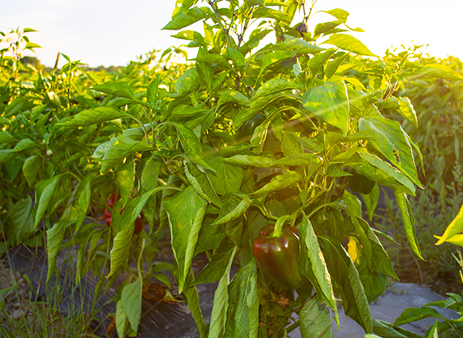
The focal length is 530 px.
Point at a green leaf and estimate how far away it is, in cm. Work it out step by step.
Location: (185, 229)
Endpoints: (180, 292), (188, 187)
Size in pixels = sqrt((188 - 180)^2 + (292 - 187)^2) = 105 px
True size ≈ 14.9 cm
Depth = focal length * true size / size in pixels = 530 * 14.9 / 105 = 75.2 cm
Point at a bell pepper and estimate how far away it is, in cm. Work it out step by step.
Location: (280, 255)
Endpoints: (269, 224), (290, 288)
Size in pixels = sqrt((290 - 269)^2 + (288 - 224)^2) = 67 px
True size ≈ 9.4 cm
Depth = focal length * true size / size in pixels = 530 * 9.4 / 67 = 74.4 cm
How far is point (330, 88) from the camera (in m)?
0.64
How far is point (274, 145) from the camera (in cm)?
83.0
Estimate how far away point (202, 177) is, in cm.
75.4
